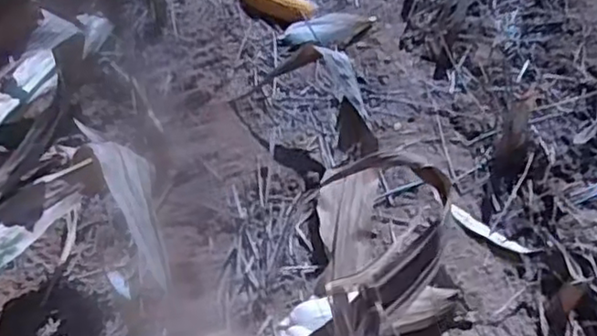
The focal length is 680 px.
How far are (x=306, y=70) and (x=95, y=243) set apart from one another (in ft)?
1.639

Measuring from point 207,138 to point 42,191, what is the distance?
13.74 inches

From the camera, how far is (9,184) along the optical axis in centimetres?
68.0

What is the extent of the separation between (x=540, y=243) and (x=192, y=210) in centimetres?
50.1

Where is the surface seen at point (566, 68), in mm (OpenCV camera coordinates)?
(468, -174, 1204)

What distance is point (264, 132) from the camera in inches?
42.43

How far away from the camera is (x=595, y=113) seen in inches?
43.89

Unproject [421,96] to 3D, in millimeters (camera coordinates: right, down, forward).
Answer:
(214, -124, 1186)

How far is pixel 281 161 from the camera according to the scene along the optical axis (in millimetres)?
1030

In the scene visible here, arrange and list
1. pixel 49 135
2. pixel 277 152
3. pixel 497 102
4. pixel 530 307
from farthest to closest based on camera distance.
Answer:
pixel 497 102
pixel 277 152
pixel 530 307
pixel 49 135

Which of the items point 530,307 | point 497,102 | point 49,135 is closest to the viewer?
point 49,135

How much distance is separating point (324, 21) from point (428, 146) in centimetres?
31.9

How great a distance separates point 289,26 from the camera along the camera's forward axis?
1.271 metres

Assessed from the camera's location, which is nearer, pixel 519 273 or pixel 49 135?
pixel 49 135

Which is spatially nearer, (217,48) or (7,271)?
(7,271)

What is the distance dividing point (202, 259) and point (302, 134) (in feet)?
1.006

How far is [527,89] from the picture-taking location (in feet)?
3.897

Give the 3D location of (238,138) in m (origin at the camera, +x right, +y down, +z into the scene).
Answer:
(-0.093, -0.045, 1.042)

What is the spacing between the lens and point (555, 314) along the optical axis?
0.895 meters

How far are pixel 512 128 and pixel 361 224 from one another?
11.27 inches

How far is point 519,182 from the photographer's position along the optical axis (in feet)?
3.396

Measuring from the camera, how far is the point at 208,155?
3.302 feet

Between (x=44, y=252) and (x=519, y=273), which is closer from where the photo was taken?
(x=44, y=252)
